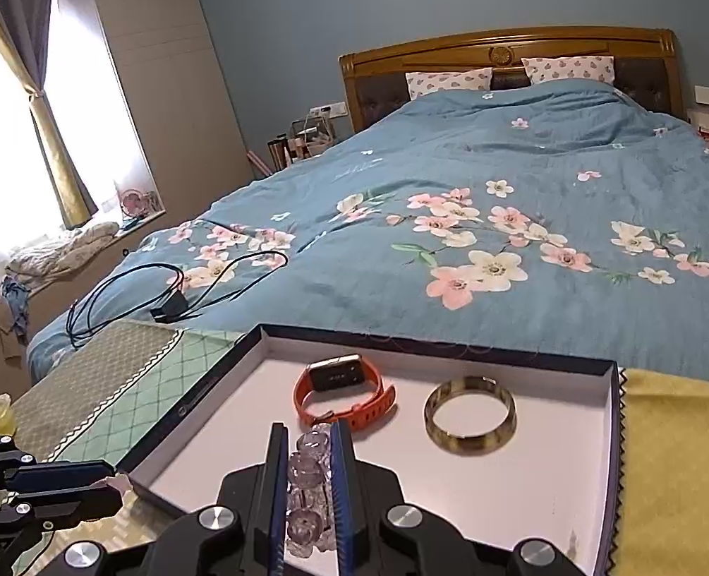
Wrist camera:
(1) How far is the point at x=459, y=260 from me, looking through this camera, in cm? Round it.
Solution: 59
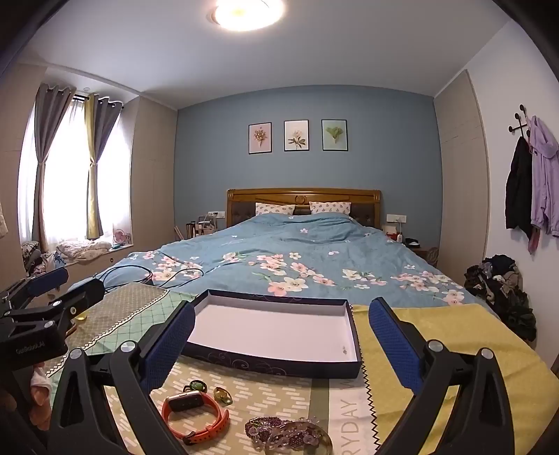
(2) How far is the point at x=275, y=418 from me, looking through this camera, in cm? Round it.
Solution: 17
